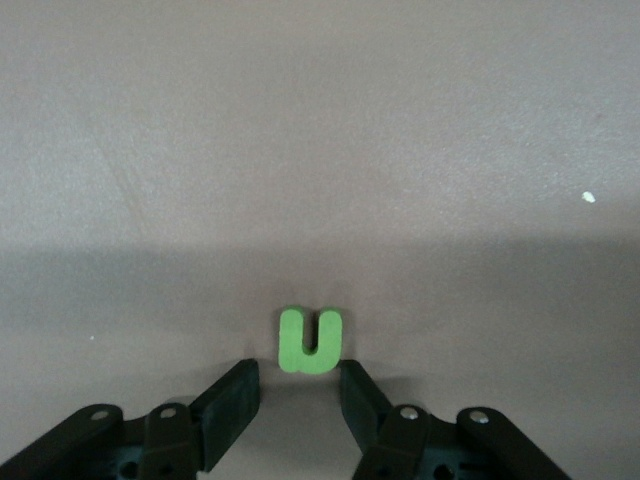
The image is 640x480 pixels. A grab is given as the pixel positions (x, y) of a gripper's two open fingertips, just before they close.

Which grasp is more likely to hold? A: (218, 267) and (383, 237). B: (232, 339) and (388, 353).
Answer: B

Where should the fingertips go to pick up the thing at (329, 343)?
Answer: [[254, 336], [369, 338]]

